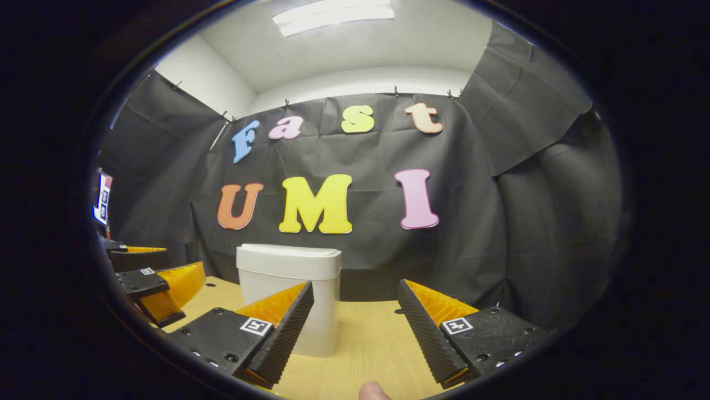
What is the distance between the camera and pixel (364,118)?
Approx. 943 mm
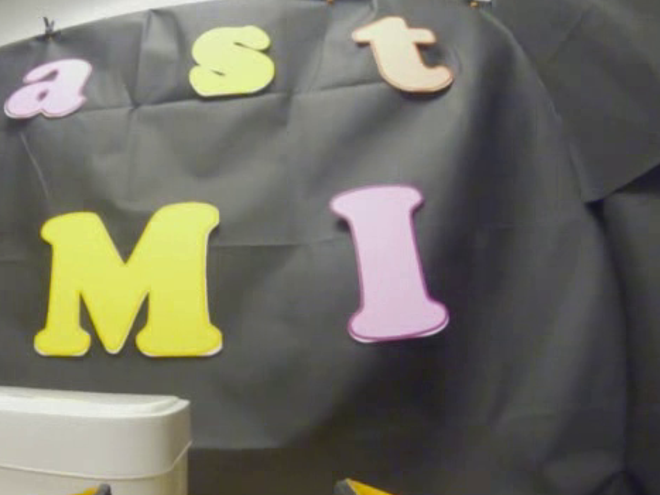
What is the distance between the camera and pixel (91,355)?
Approx. 702 mm
